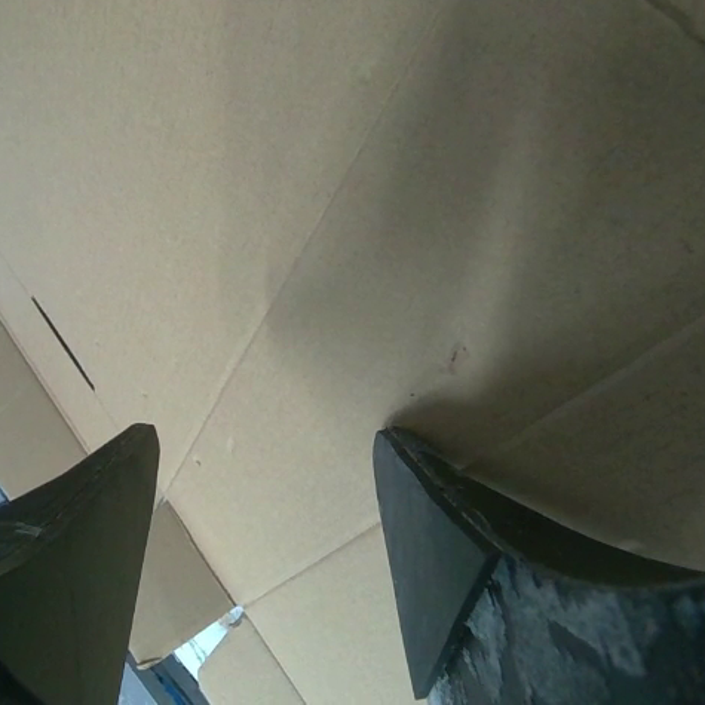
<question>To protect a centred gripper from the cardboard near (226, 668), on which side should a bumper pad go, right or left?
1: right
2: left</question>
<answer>2</answer>
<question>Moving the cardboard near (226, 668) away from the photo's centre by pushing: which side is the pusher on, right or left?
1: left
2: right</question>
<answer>2</answer>
